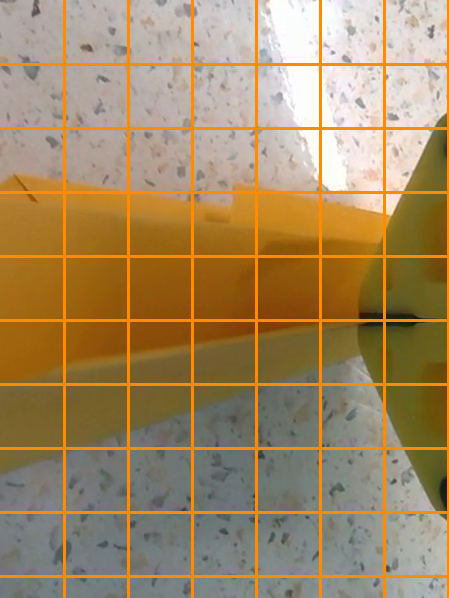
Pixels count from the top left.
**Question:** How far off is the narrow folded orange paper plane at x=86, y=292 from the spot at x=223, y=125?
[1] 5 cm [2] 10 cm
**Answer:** 1

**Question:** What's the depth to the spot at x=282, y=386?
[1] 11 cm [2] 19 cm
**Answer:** 1

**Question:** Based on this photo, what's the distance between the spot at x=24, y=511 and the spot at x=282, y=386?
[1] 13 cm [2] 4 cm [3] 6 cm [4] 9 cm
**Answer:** 3

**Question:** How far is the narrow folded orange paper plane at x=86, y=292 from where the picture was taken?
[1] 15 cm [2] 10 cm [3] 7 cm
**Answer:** 2

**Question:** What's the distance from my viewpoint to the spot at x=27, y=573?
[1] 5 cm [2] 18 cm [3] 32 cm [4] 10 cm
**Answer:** 4

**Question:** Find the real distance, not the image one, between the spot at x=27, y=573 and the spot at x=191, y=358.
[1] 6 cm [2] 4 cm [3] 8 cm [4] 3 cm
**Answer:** 1

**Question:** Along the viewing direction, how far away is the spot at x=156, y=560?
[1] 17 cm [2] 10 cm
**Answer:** 2

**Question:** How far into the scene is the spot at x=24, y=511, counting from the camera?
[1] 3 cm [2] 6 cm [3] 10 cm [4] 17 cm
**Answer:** 3

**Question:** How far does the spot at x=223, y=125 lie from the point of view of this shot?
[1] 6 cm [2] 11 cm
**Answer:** 2

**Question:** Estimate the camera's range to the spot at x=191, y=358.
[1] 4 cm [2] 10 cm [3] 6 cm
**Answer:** 2

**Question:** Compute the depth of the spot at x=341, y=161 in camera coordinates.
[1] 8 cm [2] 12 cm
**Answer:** 2

